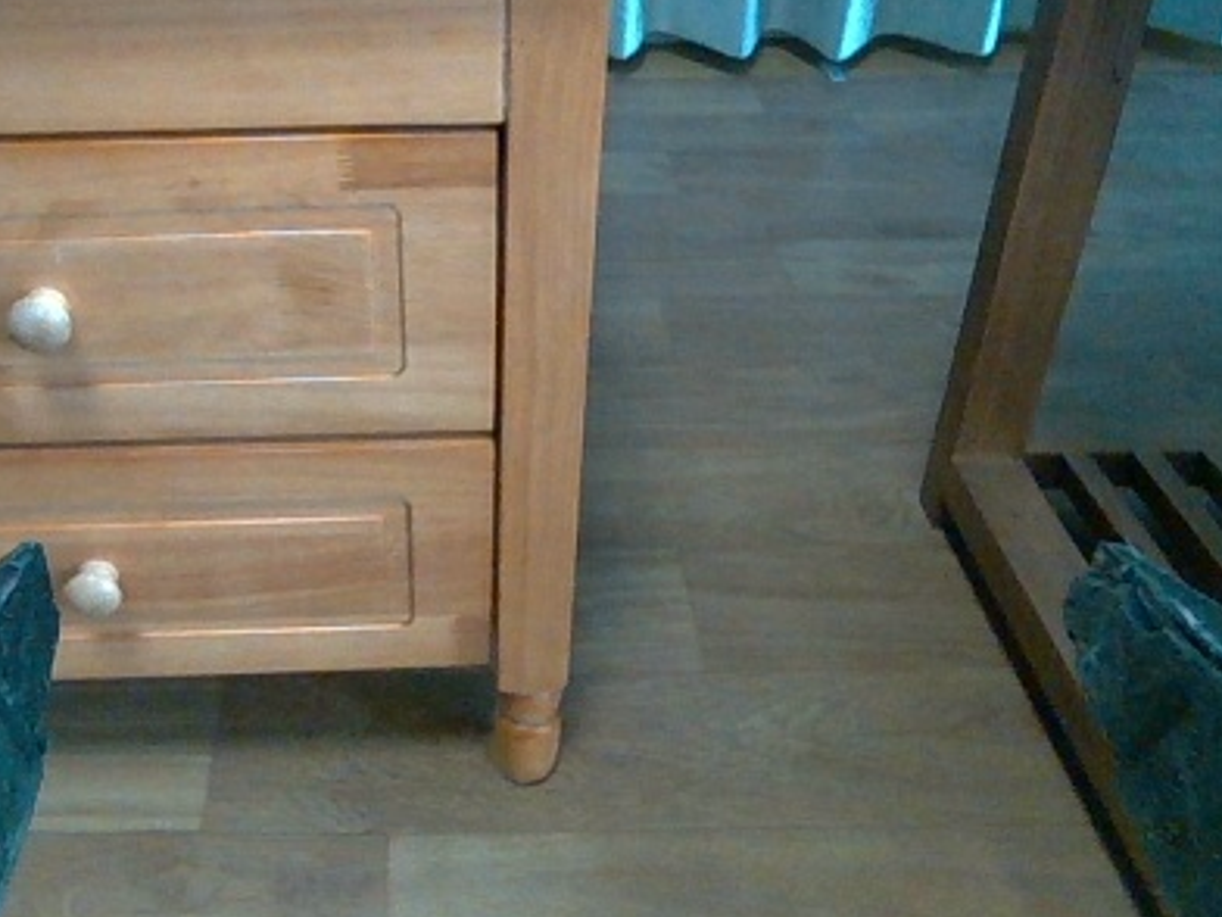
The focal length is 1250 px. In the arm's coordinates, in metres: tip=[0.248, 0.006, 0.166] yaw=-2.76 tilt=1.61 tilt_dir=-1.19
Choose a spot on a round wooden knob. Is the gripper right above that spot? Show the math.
Round wooden knob: pixel (38, 319)
Spot straight below the gripper: below the picture
Offset right in the picture ~ -0.172 m
Offset up in the picture ~ 0.349 m
Picture right, in the arm's axes = (cos(yaw), sin(yaw)) = (cos(-2.76), sin(-2.76)) = (-0.928, -0.372)
Picture up, in the arm's axes = (-sin(yaw), cos(yaw)) = (0.372, -0.928)
Move = offset right * picture right + offset up * picture up = -0.172 * (-0.928, -0.372) + 0.349 * (0.372, -0.928) = (0.289, -0.260) m
Target = tip + move = (0.248, 0.006) + (0.289, -0.260) = (0.537, -0.254) m
Distance to move = sqrt(0.289**2 + (-0.260)**2) = 0.389 m
Lined up (within 0.02 m)? 0.389 >= 0.02, so no
